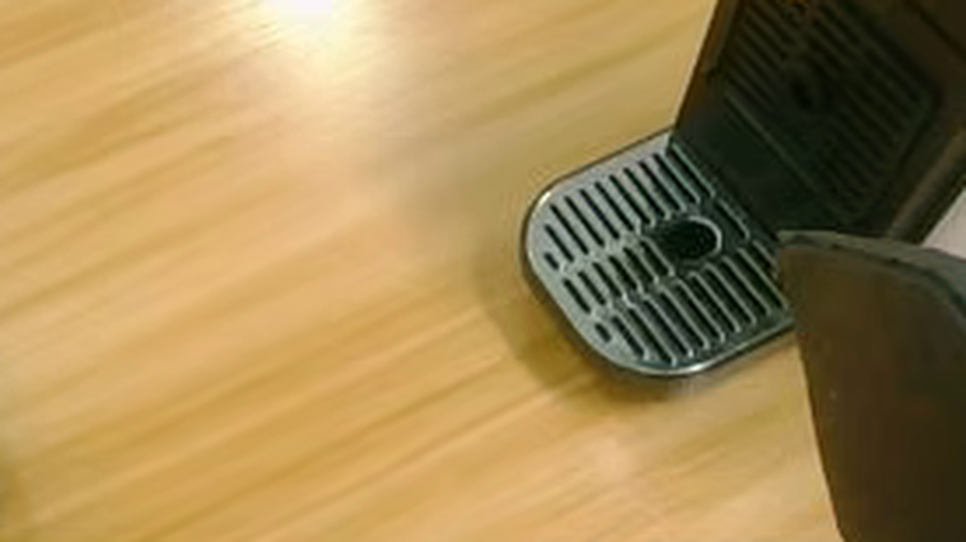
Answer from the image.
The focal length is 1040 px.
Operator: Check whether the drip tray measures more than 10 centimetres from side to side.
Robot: No
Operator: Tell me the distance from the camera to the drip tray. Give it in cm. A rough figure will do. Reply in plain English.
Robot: About 34 centimetres from the camera.
